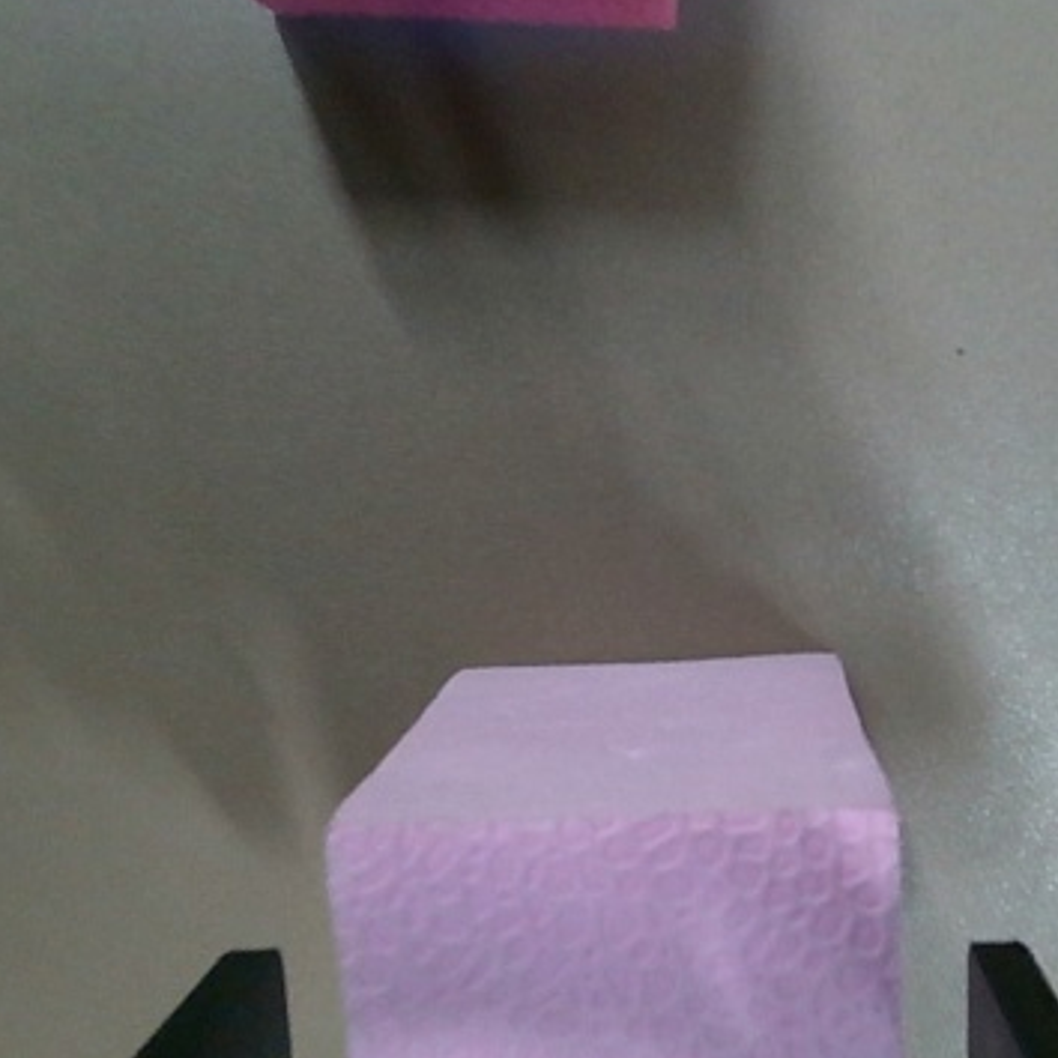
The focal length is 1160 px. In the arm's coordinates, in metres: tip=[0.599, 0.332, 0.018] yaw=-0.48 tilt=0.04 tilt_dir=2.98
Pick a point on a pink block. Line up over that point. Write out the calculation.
Pink block: at (617, 877)
Where the gripper would land: (630, 960)
Offset right in the image ≈ 0.003 m
Offset up in the image ≈ 0.031 m
Image right, in the arm's axes = (cos(yaw), sin(yaw)) = (cos(-0.48), sin(-0.48)) = (0.887, -0.462)
Image up, in the arm's axes = (-sin(yaw), cos(yaw)) = (0.462, 0.887)
Move = offset right × image right + offset up × image up = 0.003 × (0.887, -0.462) + 0.031 × (0.462, 0.887) = (0.017, 0.026) m
Goal = tip + move = (0.599, 0.332) + (0.017, 0.026) = (0.616, 0.358) m
Distance to move = √(0.017² + 0.026²) = 0.031 m
Lined up to begin with (within 0.02 m)? 0.031 ≥ 0.02, so no
